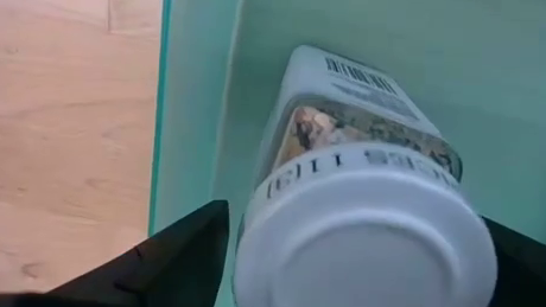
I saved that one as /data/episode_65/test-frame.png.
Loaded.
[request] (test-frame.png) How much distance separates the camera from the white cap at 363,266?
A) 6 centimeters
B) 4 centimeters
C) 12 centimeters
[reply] A) 6 centimeters
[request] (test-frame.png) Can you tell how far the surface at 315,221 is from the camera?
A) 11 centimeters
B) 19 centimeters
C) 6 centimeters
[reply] C) 6 centimeters
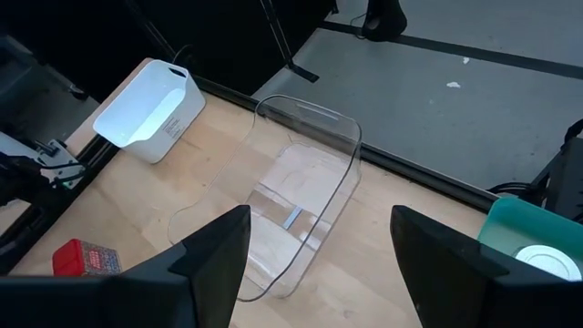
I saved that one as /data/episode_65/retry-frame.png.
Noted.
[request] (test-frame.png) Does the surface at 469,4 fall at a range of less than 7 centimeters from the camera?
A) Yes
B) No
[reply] B) No
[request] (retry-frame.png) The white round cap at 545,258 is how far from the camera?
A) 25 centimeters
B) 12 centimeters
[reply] A) 25 centimeters
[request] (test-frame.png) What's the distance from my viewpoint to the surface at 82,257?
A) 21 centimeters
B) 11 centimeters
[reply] A) 21 centimeters
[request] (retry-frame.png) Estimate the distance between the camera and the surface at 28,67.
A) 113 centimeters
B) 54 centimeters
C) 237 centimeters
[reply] C) 237 centimeters
